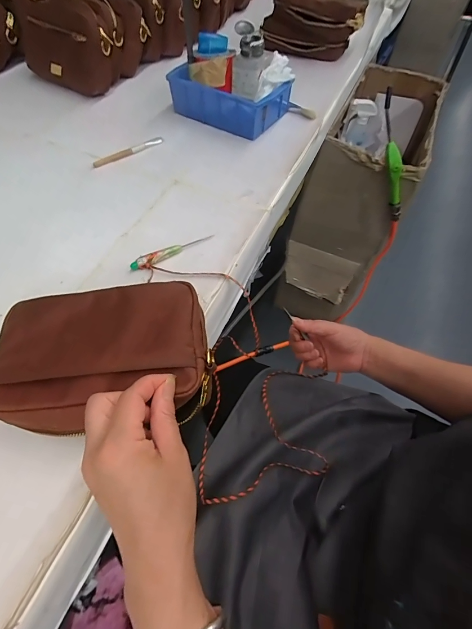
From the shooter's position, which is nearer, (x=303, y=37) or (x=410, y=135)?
(x=303, y=37)

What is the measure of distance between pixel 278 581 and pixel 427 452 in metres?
0.238

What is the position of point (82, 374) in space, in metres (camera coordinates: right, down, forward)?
(-0.128, 0.050, 0.267)

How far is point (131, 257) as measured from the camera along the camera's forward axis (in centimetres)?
42.2

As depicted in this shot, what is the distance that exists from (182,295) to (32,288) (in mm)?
219

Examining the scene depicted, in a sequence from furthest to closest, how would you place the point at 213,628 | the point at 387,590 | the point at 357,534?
the point at 357,534, the point at 387,590, the point at 213,628

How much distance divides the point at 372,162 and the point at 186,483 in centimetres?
70.7

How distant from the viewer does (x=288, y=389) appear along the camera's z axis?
20.37 inches

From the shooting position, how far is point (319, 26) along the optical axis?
2.319ft

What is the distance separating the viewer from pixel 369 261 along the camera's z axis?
912 mm

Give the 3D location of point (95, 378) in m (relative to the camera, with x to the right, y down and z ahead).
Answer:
(-0.117, 0.053, 0.266)

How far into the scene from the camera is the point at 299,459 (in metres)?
0.446

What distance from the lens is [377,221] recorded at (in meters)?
0.812

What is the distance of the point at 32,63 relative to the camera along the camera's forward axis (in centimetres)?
68.5

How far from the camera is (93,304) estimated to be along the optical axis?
0.982ft

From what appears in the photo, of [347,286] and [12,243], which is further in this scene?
[347,286]

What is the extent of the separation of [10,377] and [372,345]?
42.0 centimetres

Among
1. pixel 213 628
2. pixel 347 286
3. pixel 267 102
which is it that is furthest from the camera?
pixel 347 286

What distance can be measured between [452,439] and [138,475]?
0.861ft

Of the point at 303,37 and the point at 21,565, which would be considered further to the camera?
the point at 303,37

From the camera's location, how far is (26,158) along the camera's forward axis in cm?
54.9

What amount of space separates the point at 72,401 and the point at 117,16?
2.498ft

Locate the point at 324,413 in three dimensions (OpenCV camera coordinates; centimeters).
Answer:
(12.5, 14.0, 45.0)
